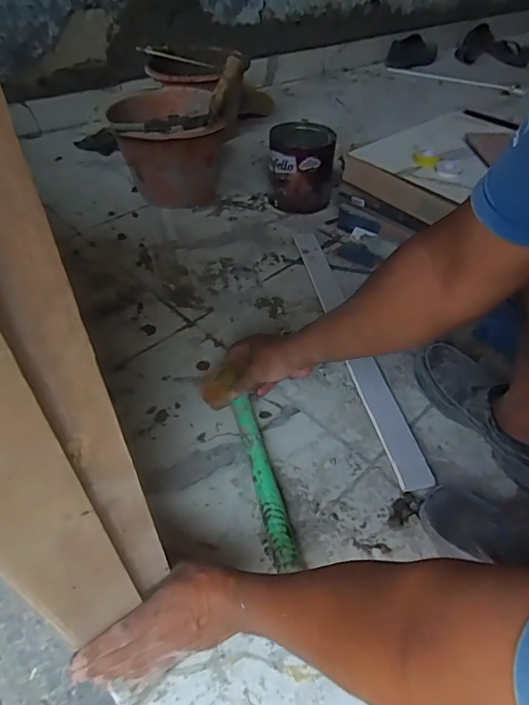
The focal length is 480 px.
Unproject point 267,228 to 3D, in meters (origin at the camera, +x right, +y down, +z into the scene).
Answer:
(0.007, -0.280, 1.084)

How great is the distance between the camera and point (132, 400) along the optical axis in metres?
0.735

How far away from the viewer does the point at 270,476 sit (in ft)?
1.996

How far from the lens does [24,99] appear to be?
1.413m

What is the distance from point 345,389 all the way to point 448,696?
55.7 centimetres

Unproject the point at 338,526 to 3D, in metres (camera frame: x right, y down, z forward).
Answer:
(0.093, 0.218, 0.602)

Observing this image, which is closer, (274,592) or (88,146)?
(274,592)

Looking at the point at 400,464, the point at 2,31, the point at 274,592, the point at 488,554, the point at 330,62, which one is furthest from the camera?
the point at 330,62

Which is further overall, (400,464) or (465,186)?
(465,186)

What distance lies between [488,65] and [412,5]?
1.277 ft

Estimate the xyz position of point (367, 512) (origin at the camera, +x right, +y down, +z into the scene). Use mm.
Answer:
(132, 206, 615)

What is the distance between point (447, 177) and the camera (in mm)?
963

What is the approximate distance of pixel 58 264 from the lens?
0.214 metres

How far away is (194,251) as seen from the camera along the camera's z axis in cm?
102.1

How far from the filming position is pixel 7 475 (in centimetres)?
24.7

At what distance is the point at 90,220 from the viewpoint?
112.7cm

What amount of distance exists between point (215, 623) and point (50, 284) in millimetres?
356

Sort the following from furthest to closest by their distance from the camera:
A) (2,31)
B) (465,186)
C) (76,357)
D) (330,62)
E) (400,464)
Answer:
(330,62) > (2,31) > (465,186) > (400,464) > (76,357)

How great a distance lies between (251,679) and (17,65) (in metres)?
1.594

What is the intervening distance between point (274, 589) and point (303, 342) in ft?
0.922

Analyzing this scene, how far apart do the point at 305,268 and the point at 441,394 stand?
39.7cm

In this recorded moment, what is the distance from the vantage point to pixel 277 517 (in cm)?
57.3

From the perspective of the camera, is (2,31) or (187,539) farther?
(2,31)
